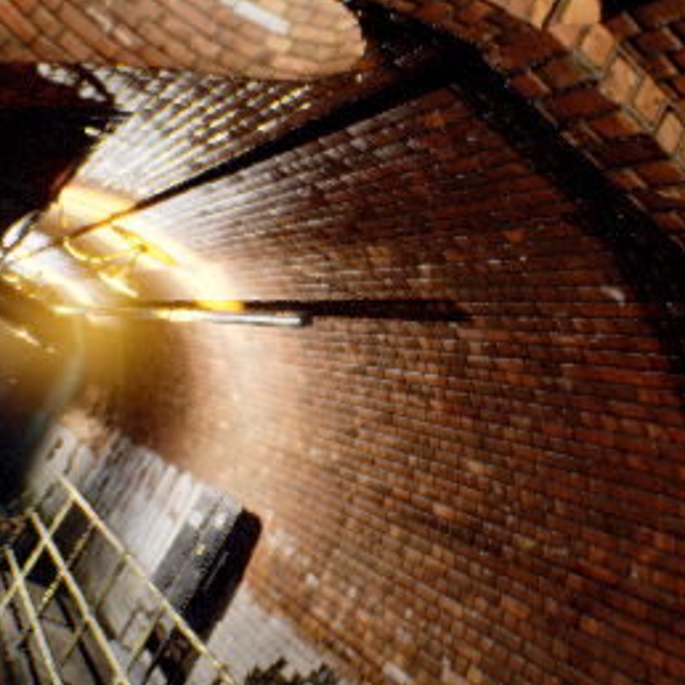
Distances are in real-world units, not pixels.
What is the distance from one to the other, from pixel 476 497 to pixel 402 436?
3.45ft

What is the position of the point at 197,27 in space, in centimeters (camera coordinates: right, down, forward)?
(-66, -150, 408)

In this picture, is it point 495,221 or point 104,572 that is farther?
point 104,572

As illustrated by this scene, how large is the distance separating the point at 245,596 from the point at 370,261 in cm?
390

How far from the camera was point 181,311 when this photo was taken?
9373 millimetres

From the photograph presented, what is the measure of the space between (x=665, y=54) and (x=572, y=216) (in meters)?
1.43

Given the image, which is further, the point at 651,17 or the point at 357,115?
the point at 357,115

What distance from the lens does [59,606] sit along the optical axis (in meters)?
10.2

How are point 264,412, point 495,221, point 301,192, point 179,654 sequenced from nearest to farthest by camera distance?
point 495,221 → point 301,192 → point 179,654 → point 264,412

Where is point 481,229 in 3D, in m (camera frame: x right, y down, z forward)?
(0.76, -0.60, 4.41)

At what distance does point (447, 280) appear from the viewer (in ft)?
16.8

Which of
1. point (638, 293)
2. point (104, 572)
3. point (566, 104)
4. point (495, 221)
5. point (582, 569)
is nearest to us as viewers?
point (566, 104)

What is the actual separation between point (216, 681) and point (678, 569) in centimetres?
253

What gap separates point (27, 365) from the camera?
2436cm

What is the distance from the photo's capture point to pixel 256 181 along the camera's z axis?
17.6ft

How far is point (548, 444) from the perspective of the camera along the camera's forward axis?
16.0 feet

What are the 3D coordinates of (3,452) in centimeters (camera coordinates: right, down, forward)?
(-852, 276, 2338)

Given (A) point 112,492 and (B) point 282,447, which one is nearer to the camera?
(B) point 282,447

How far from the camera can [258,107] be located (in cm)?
443

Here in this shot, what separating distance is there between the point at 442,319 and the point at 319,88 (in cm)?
202

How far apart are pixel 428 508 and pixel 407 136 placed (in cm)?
324

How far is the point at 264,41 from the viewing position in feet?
13.4

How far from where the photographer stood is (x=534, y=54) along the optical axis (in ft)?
8.02
